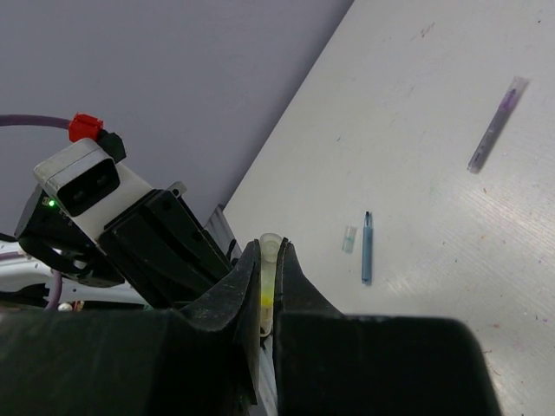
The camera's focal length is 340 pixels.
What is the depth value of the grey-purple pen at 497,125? ~39.8 centimetres
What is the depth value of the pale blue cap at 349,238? ~52.3 centimetres
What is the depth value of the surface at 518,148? ~37.7 centimetres
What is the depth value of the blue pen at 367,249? ~48.3 centimetres
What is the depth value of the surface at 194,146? ~77.9 centimetres
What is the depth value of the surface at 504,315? ~33.7 centimetres
